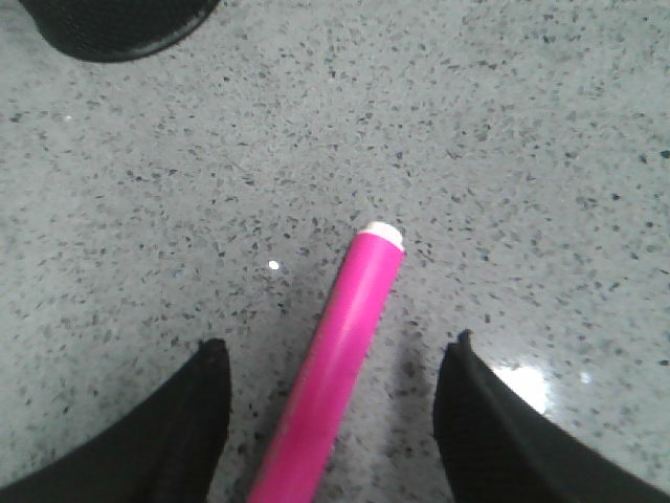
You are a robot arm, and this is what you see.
- the point at (x=24, y=96) camera depth: 200 mm
- the point at (x=608, y=66) depth value: 180 mm
- the point at (x=482, y=257) depth from viewpoint: 160 mm
- depth to the point at (x=219, y=261): 168 mm
- 3D dist the point at (x=482, y=257) to the point at (x=219, y=261): 84 mm
